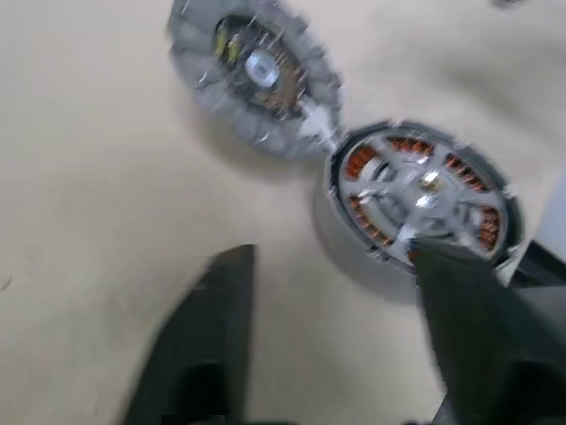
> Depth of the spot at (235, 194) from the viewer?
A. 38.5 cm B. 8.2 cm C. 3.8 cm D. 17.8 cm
D.
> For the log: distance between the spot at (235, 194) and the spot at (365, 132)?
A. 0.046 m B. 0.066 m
B.
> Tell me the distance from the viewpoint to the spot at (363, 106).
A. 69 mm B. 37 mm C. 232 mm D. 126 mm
C.
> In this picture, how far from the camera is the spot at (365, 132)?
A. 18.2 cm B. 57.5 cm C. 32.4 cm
A.
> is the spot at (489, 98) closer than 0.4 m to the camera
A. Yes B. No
A.
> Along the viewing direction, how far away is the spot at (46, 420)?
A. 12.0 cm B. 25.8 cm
A.
